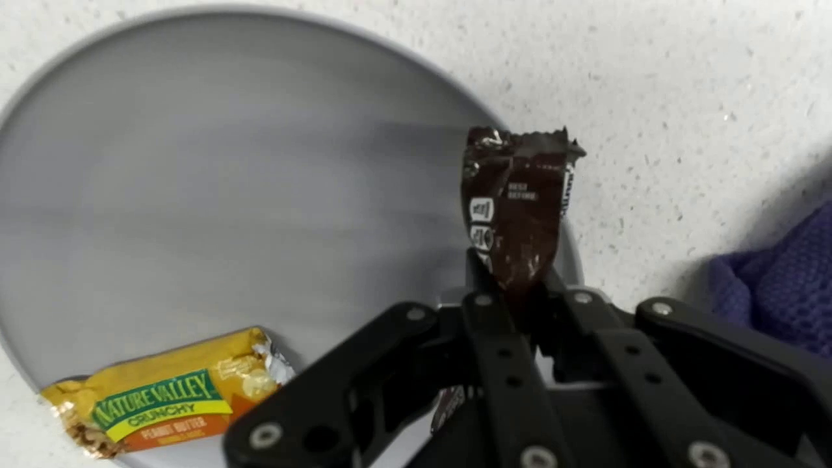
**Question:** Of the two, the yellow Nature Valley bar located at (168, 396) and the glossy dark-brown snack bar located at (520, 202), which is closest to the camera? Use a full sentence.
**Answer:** Of the yellow Nature Valley bar located at (168, 396) and the glossy dark-brown snack bar located at (520, 202), the shallower in depth is the glossy dark-brown snack bar.

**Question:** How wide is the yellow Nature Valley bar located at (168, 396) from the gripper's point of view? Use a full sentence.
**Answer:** The estimated width of the yellow Nature Valley bar located at (168, 396) is 4.3 centimeters.

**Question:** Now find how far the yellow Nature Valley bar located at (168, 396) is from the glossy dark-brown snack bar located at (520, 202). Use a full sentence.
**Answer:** The distance of the glossy dark-brown snack bar located at (520, 202) from the yellow Nature Valley bar located at (168, 396) is about 18.2 centimeters.

